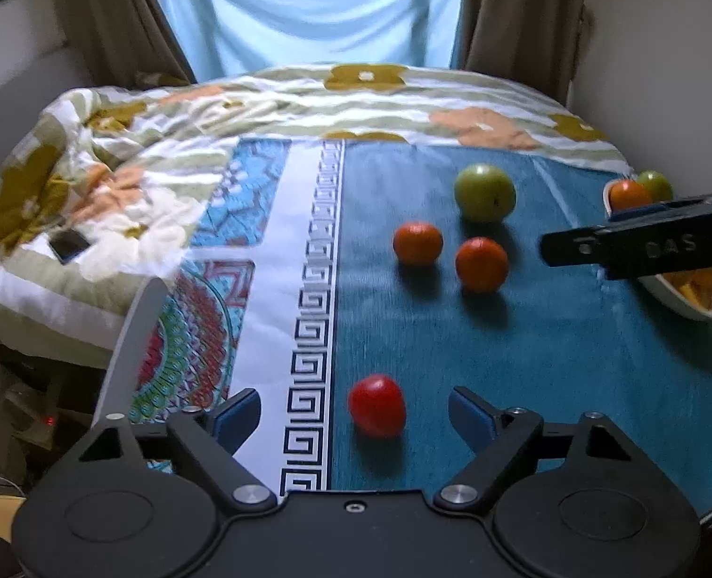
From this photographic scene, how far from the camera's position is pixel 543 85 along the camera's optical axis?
3.981ft

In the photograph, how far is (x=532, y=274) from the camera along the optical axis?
26.2 cm

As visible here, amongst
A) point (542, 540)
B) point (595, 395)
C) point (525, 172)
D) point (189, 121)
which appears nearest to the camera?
point (542, 540)

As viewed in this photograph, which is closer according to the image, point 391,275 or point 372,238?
point 391,275

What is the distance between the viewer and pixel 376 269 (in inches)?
10.34

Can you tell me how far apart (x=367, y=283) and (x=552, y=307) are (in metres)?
0.144

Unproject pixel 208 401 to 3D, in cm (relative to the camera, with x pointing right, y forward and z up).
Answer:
(-9.1, 19.4, -6.7)

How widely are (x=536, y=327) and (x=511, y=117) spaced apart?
2.972ft

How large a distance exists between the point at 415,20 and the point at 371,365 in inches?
62.88

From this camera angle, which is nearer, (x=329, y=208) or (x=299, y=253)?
(x=299, y=253)

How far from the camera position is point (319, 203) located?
31.3 centimetres

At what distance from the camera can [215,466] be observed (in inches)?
2.66

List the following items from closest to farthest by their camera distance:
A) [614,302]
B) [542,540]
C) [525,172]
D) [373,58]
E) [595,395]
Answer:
[542,540] → [595,395] → [614,302] → [525,172] → [373,58]

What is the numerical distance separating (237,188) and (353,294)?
0.582 ft

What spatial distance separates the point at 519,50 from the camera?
1.125 metres

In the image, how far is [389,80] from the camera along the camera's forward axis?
100.2 centimetres

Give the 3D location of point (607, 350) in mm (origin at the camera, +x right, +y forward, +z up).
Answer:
(192, 215, -43)

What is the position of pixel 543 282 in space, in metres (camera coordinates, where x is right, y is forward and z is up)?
(0.152, 0.257, 0.007)

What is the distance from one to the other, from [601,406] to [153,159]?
1001mm

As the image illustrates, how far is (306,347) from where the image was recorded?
0.221 meters

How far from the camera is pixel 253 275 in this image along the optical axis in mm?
258

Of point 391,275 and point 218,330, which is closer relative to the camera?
point 218,330

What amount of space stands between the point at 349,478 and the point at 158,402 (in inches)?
5.01
